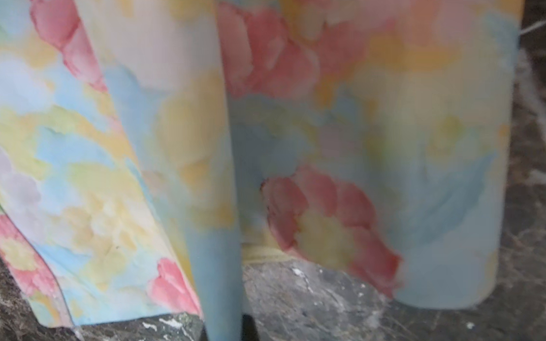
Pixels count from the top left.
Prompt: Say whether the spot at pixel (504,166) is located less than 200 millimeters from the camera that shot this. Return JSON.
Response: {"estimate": true}

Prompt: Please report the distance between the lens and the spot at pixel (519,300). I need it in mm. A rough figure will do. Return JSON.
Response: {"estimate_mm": 124}

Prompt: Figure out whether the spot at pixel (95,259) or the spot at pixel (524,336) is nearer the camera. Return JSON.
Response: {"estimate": "spot at pixel (524,336)"}

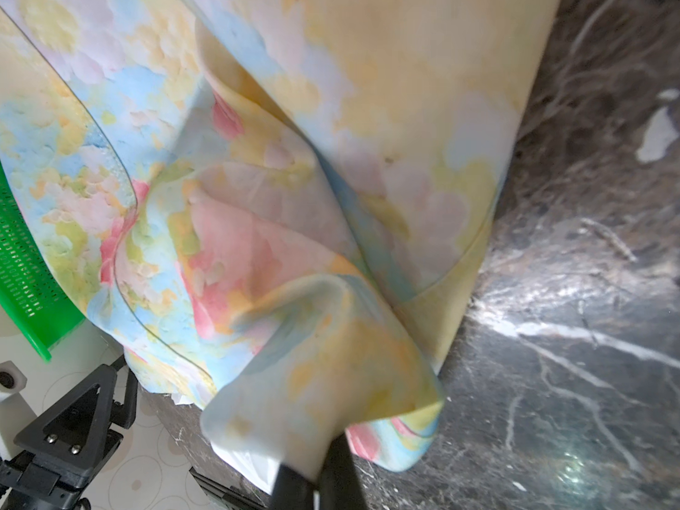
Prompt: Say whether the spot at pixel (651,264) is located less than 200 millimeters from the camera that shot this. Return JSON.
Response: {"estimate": true}

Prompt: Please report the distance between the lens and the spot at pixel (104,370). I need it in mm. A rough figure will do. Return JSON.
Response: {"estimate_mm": 273}

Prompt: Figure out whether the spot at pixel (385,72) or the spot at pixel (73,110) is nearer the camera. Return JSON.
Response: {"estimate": "spot at pixel (385,72)"}

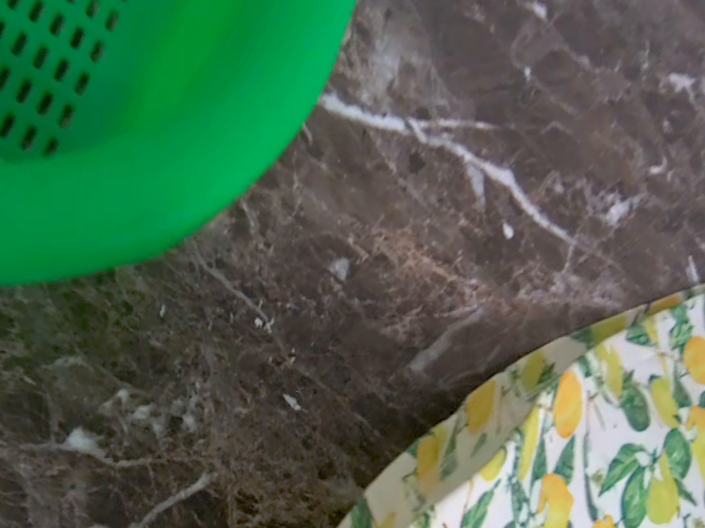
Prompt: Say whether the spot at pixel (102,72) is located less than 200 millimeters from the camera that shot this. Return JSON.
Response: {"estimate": true}

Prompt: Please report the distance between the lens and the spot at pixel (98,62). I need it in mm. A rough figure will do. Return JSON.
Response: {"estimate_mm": 174}

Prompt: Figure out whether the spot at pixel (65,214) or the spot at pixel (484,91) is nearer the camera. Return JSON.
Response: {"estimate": "spot at pixel (65,214)"}

